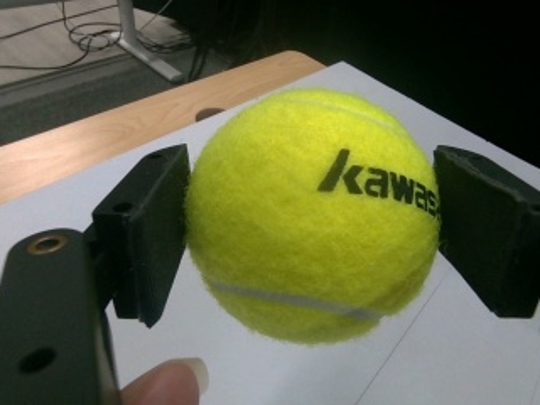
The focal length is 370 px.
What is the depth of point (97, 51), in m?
1.84
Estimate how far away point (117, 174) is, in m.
0.34
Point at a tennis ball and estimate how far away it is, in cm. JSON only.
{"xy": [313, 215], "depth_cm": 6.4}
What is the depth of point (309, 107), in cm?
7.4
